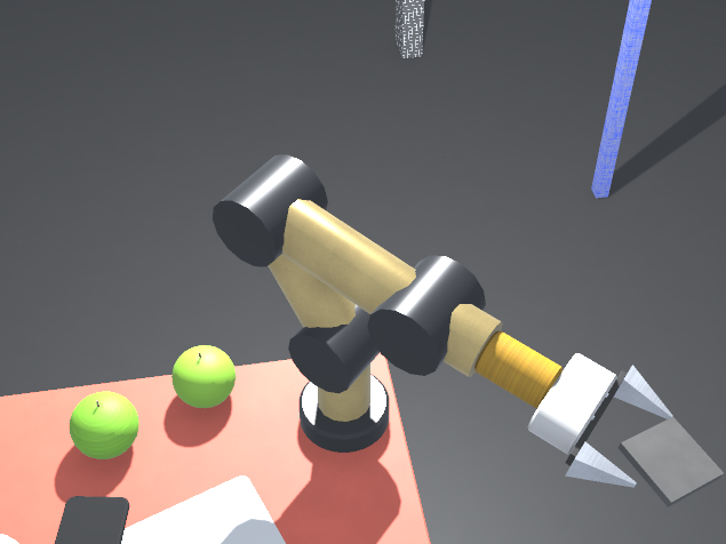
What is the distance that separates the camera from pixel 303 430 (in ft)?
4.009

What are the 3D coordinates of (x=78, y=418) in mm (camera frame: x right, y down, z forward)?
(-333, 172, 1162)

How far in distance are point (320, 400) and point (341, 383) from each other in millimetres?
94

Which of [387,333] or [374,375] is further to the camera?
[374,375]

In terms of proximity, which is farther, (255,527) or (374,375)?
(374,375)

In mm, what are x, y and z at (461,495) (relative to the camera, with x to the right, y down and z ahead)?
(212, 481, 2129)

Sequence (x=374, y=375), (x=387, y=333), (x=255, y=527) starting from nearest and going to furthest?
(x=387, y=333) < (x=255, y=527) < (x=374, y=375)

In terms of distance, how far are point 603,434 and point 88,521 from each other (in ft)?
4.606

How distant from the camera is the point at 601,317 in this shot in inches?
98.33

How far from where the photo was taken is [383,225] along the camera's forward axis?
274.7 cm

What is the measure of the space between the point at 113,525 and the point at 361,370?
0.332m

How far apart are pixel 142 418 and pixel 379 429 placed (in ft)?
0.982

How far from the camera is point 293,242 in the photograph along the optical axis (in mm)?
1028

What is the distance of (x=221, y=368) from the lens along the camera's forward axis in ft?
4.001

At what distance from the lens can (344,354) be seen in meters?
1.085

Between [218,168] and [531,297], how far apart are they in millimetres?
1010

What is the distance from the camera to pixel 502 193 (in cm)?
284.2

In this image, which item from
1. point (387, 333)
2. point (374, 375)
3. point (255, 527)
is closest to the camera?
point (387, 333)

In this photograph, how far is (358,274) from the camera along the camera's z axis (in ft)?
3.297

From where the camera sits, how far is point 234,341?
2.447 meters

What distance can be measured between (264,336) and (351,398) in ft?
4.296

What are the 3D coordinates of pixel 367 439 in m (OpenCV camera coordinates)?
(0.006, 0.202, 1.197)
